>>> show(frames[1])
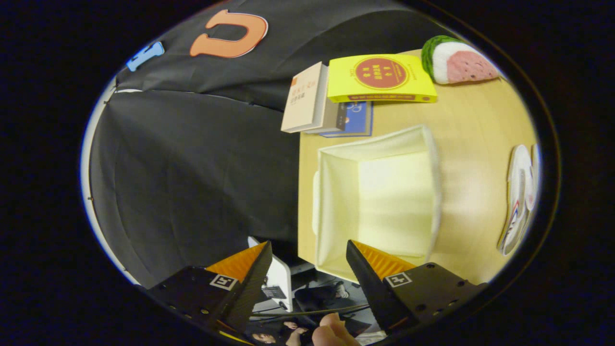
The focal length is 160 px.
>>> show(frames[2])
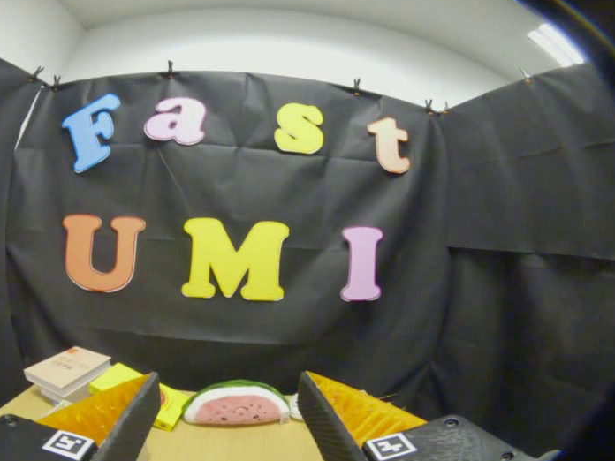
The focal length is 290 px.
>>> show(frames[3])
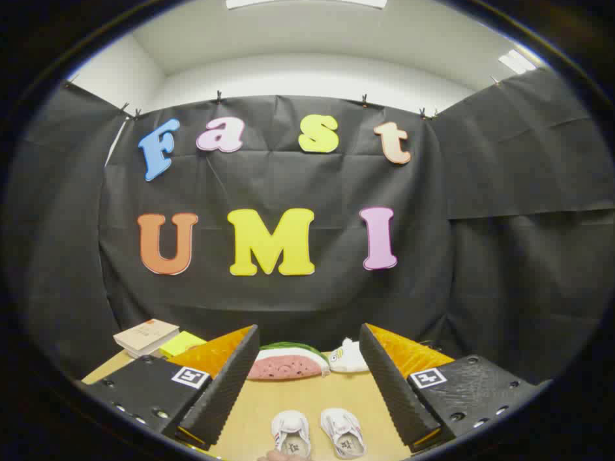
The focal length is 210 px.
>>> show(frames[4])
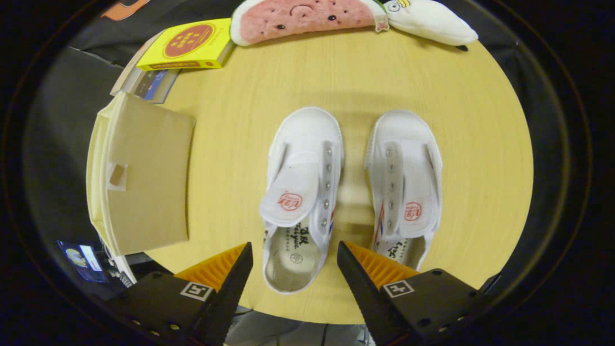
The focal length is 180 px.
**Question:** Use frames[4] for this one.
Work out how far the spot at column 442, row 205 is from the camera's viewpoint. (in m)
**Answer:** 0.193

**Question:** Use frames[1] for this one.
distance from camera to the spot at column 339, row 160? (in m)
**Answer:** 0.329

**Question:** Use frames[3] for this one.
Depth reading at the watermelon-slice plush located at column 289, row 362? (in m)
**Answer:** 0.514

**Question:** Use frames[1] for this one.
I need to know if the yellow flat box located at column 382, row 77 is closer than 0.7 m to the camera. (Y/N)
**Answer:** Y.

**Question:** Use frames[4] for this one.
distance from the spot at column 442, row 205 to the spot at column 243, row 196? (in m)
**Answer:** 0.285

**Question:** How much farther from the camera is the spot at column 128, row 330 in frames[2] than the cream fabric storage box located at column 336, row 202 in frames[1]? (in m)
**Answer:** 0.487

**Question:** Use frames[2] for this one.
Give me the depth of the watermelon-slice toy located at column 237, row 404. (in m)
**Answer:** 0.588

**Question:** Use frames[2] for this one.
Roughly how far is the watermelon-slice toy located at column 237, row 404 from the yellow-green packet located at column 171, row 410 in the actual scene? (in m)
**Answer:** 0.189

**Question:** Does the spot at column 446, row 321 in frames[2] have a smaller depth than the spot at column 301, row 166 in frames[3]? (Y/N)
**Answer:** N.

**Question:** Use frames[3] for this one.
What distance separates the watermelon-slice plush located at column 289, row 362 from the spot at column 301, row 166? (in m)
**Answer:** 0.875

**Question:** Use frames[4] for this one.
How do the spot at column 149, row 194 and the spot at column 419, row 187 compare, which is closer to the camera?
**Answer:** spot at column 419, row 187

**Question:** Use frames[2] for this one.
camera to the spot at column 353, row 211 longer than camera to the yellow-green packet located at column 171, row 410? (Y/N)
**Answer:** Y.

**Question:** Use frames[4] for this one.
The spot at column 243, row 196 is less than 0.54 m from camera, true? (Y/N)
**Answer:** Y.

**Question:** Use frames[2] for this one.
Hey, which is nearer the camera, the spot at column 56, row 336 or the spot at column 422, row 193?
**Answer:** spot at column 56, row 336

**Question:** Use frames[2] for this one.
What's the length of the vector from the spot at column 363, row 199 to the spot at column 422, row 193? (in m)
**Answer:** 0.290

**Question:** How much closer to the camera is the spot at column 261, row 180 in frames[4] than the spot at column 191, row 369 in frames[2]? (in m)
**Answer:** 0.583

